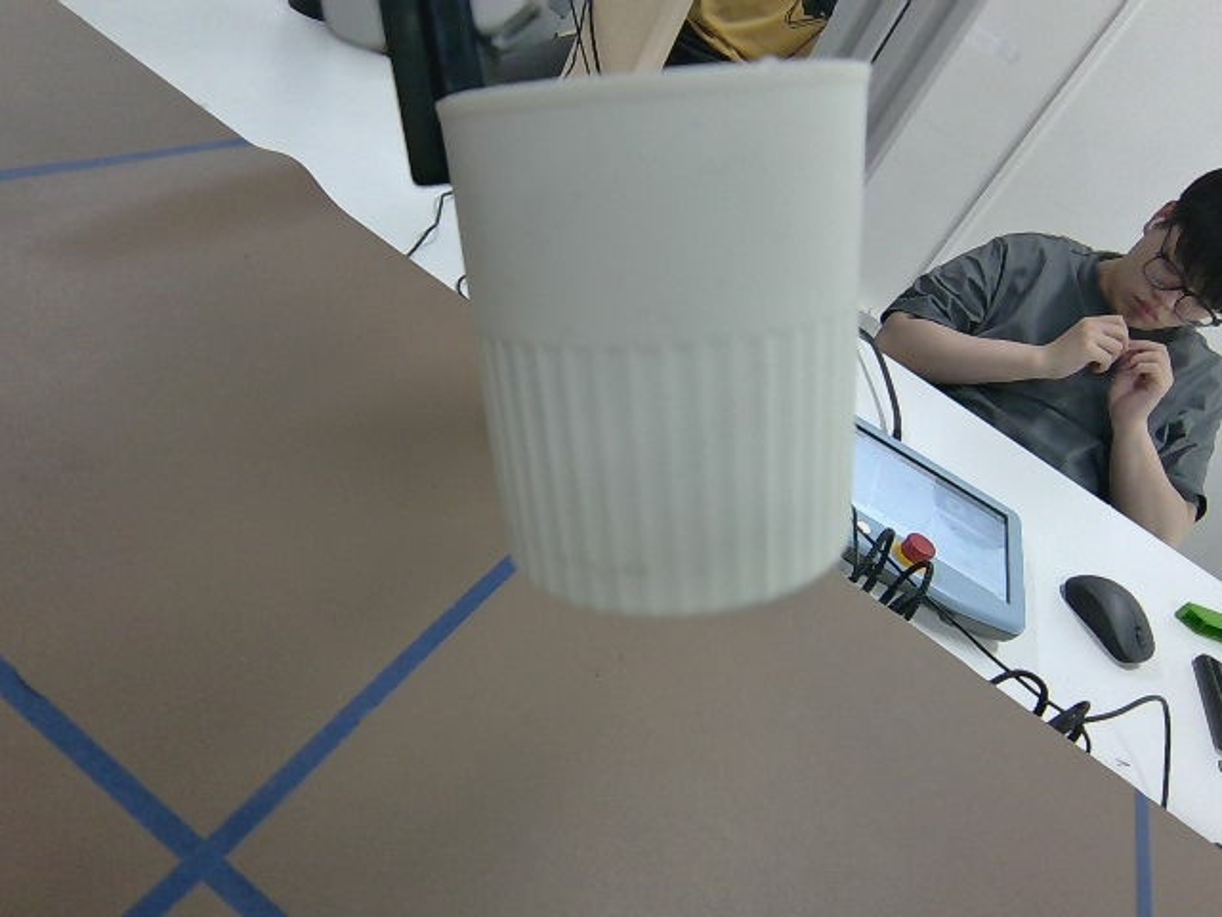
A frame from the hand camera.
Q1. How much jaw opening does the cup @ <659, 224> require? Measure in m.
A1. 0.049 m

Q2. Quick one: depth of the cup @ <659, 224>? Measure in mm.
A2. 98 mm

